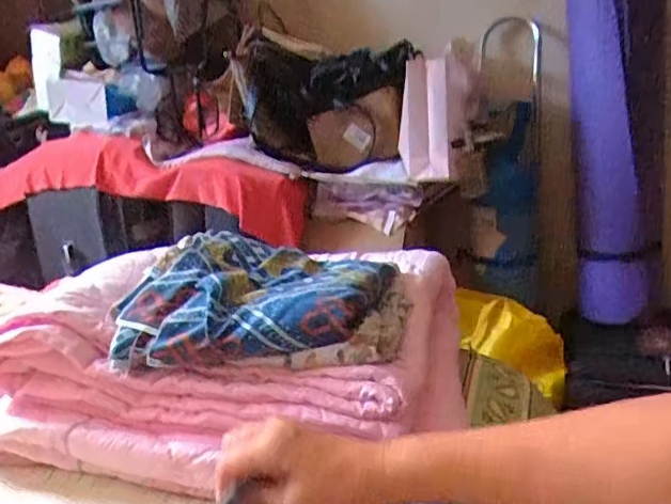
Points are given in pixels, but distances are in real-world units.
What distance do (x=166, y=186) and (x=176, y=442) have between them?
3.017ft

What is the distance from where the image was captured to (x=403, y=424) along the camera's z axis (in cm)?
57.1

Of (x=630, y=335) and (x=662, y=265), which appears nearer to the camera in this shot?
(x=630, y=335)

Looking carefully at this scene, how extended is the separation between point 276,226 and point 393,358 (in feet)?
2.912

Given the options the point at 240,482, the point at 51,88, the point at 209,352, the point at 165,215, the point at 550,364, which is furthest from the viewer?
the point at 51,88

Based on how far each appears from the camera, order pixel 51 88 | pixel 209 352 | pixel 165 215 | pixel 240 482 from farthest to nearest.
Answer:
pixel 51 88 → pixel 165 215 → pixel 209 352 → pixel 240 482

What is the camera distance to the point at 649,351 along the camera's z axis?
53.05 inches

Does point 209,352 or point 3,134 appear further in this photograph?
point 3,134

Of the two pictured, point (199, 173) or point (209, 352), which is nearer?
point (209, 352)

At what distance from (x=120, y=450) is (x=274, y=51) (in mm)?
1153

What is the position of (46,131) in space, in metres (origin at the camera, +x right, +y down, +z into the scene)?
(-0.817, -0.340, 1.688)

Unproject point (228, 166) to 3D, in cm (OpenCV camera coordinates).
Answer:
(-25.4, -20.4, 141.5)

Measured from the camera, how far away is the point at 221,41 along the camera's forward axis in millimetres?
1504

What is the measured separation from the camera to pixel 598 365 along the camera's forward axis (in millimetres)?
1336

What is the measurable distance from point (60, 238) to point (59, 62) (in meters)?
0.487

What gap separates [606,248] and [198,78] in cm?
113.8

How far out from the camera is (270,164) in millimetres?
1475

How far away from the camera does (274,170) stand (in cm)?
146.0

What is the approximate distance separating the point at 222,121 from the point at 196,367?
1.103 metres

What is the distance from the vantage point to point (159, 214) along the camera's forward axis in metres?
1.479

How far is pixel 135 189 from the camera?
1.447 metres

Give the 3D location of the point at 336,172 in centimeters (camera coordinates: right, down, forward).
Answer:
(0.1, -19.2, 143.9)

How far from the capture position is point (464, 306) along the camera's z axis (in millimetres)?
1376
